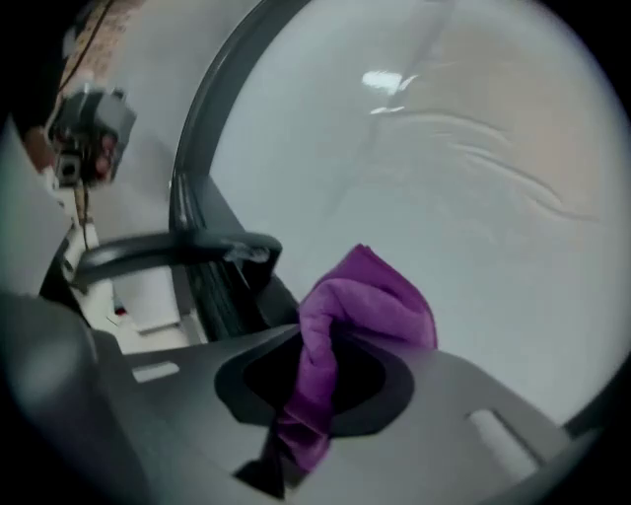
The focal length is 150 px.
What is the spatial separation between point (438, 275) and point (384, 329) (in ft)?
0.190

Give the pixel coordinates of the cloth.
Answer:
(367,301)

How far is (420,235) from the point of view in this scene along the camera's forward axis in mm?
98

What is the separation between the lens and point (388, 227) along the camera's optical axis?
110 mm

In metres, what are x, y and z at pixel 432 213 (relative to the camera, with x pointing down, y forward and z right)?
(-0.027, 0.091, 0.084)

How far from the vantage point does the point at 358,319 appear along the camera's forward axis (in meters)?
0.090

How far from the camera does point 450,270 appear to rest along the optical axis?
8.6 cm

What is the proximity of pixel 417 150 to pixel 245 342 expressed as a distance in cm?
17.2

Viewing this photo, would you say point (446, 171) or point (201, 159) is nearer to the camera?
point (446, 171)

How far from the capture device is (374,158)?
11.0cm

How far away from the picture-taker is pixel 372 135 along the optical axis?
10.7cm

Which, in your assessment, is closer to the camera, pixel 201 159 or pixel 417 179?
pixel 417 179

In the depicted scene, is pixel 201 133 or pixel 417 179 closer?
pixel 417 179

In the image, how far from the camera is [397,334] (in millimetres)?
75

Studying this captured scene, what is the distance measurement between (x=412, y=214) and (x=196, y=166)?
1.610 feet

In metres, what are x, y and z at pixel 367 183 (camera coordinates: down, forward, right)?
(-0.056, 0.116, 0.042)

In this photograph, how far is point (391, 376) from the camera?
0.042m

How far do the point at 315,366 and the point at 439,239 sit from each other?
0.120m
